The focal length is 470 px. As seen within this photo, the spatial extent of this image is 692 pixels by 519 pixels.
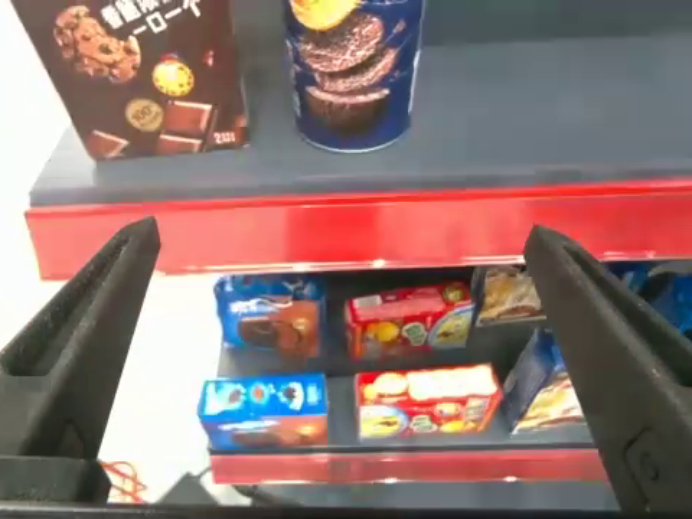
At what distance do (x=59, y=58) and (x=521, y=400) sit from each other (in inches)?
19.23

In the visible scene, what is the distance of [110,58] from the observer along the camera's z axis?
205 millimetres

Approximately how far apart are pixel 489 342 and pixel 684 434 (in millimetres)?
539

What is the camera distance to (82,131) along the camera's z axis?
0.231 meters

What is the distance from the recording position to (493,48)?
319 millimetres

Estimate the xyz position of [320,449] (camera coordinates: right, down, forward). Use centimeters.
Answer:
(-2.8, 20.3, 50.1)

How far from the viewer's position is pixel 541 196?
0.240m

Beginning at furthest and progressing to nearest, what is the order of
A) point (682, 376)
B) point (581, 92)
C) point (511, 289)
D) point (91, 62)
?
point (511, 289), point (581, 92), point (91, 62), point (682, 376)

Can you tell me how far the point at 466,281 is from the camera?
56.1cm

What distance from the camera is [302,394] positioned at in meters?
0.472

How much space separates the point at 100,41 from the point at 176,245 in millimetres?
101

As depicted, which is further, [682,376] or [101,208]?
[101,208]

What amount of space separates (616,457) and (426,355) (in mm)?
495

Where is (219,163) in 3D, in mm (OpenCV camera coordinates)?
(-66, -50, 242)

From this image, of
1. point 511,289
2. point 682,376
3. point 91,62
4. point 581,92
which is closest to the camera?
point 682,376

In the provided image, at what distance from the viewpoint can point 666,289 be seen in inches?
21.43

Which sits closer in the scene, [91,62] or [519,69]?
[91,62]

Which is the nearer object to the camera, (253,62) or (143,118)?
(143,118)

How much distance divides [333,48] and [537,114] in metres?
0.126

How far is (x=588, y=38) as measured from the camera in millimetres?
327

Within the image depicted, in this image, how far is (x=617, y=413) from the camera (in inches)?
3.61

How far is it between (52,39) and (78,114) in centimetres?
3.8

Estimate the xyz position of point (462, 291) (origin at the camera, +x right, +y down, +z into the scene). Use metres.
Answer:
(0.129, 0.037, 0.544)
